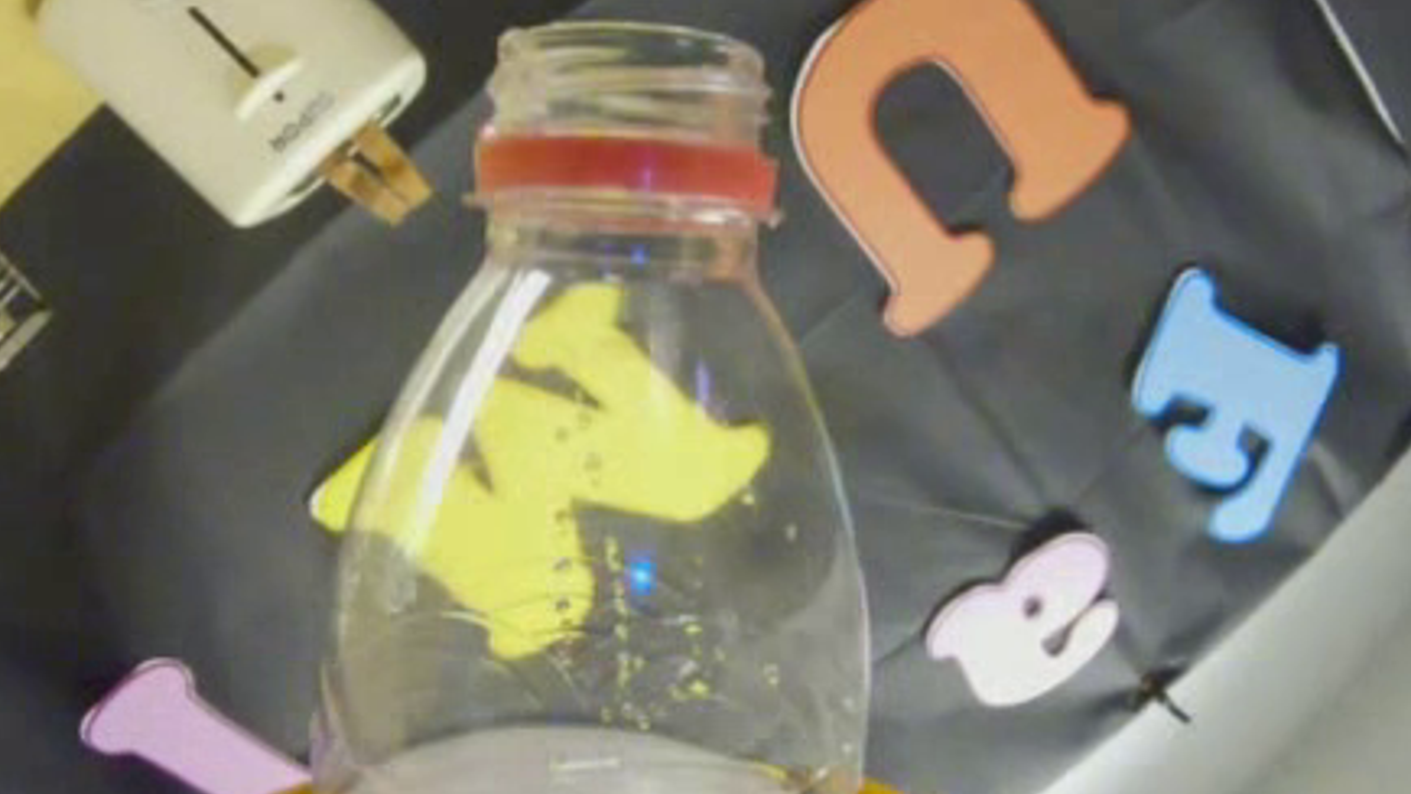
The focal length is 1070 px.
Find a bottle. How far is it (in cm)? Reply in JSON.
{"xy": [596, 593], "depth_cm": 9.7}
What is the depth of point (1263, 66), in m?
0.91
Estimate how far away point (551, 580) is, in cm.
9.8
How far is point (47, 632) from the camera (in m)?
0.89
